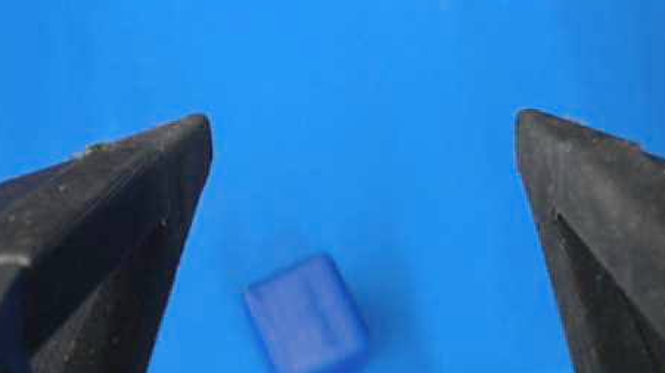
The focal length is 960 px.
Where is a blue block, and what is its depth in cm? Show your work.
Location: (301, 308)
Opposite edges: (264, 348), (355, 304)
Span in the image = √((355 - 264)² + (348 - 304)²) = 101 px
True span ≈ 3.9 cm
Distance = focal length × true span / span in the image = 960 × 3.9 / 101 = 37.1 cm
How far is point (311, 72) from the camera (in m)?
0.468
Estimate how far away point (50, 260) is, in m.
0.100
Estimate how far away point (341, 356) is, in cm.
37.0
